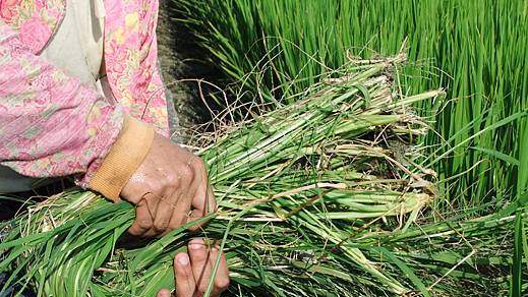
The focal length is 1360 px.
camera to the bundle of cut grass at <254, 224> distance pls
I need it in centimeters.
Approximately 149 cm.
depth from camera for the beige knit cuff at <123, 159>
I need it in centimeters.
The depth is 137 cm.
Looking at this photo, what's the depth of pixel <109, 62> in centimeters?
154 cm from the camera.
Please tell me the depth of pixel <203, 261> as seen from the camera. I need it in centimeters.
145 cm.
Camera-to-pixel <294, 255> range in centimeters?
It's about 150 cm away.
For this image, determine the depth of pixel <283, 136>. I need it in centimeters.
152 cm.
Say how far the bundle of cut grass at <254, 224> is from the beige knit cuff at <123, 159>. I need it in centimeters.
It's about 19 cm.
